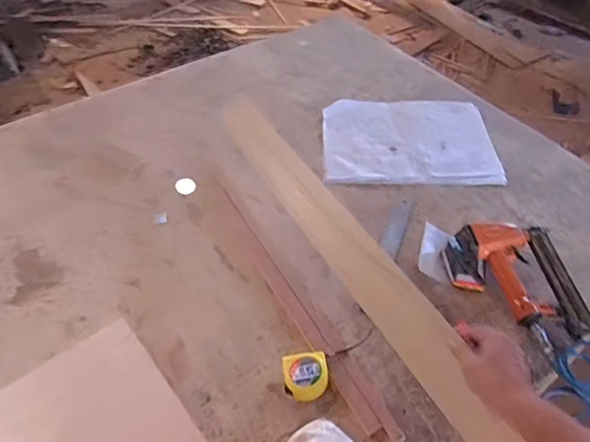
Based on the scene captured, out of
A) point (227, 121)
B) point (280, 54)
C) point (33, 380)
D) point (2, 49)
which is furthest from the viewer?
point (2, 49)

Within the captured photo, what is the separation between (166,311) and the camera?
2.786ft

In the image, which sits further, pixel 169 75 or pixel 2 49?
pixel 2 49

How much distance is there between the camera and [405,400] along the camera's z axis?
719mm

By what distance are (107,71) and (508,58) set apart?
84.83 inches

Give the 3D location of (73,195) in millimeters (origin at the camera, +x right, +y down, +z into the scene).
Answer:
(-446, -56, 1028)

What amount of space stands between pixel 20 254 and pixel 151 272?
0.242 metres

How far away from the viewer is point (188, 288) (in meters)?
0.876

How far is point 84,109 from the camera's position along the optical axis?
1.192 metres

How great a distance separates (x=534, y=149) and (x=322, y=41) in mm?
708

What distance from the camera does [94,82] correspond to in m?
2.561

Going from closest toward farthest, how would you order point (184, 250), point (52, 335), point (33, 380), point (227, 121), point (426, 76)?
1. point (33, 380)
2. point (52, 335)
3. point (184, 250)
4. point (227, 121)
5. point (426, 76)

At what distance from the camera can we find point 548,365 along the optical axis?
0.732 metres

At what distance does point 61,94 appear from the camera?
2.490 m

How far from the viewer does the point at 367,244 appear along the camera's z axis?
763 mm

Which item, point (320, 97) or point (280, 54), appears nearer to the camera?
point (320, 97)

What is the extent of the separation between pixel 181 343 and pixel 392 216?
45.4 cm

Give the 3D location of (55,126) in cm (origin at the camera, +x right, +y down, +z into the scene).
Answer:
(-54.3, -22.1, 114.9)

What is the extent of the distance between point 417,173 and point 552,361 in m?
0.470

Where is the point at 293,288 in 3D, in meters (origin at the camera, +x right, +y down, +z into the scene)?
(0.002, 0.117, 0.854)

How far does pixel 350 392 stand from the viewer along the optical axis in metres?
0.723

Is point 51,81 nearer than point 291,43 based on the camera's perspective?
No

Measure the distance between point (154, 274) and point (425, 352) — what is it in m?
0.503
